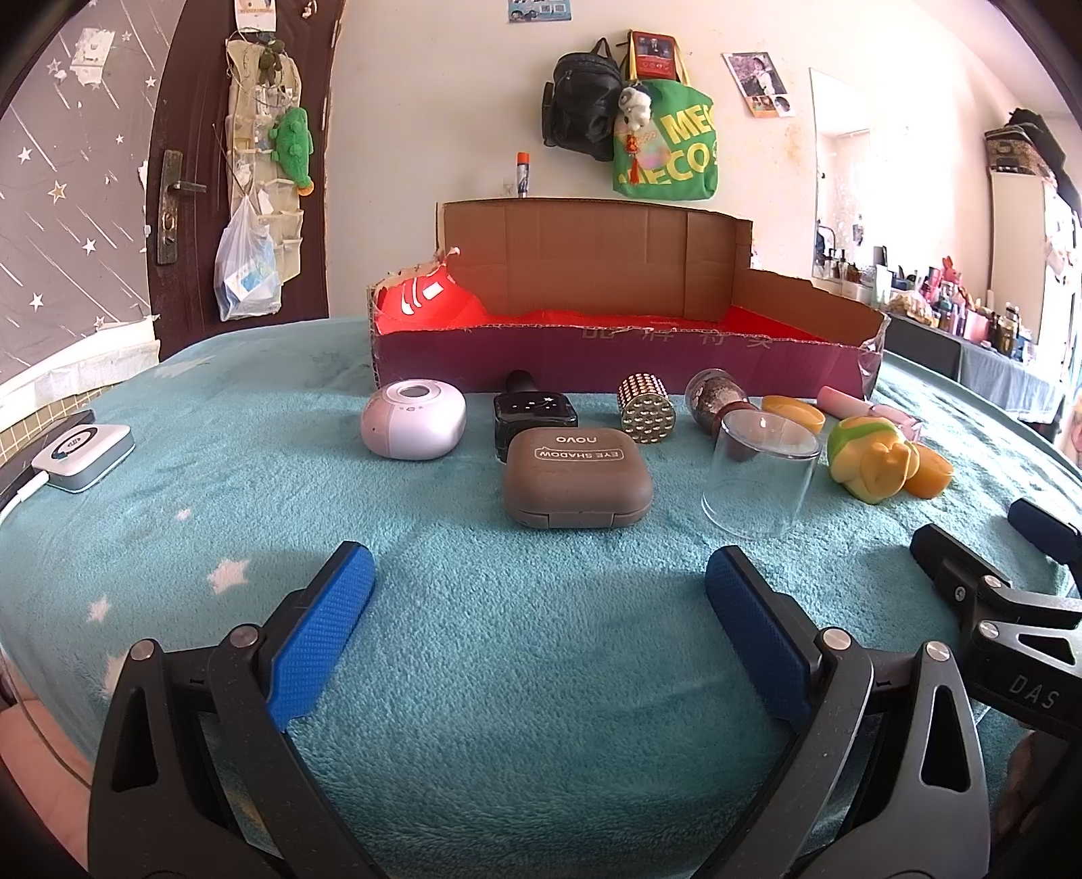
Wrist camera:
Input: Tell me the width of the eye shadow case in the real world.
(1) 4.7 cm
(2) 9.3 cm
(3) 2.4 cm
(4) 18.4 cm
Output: (1)
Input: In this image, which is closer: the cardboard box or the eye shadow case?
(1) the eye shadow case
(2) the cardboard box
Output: (1)
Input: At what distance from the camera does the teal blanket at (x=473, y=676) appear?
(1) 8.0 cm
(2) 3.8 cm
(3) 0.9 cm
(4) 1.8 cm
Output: (1)
